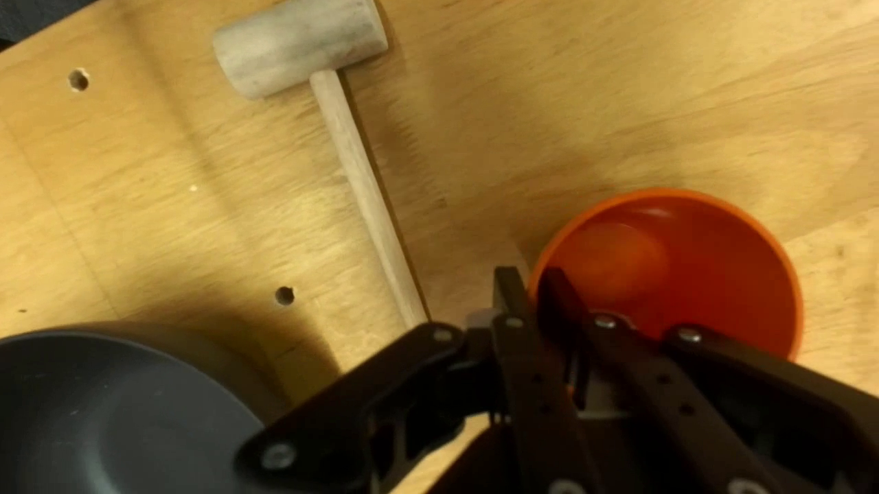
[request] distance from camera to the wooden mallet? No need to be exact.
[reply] About 196 millimeters
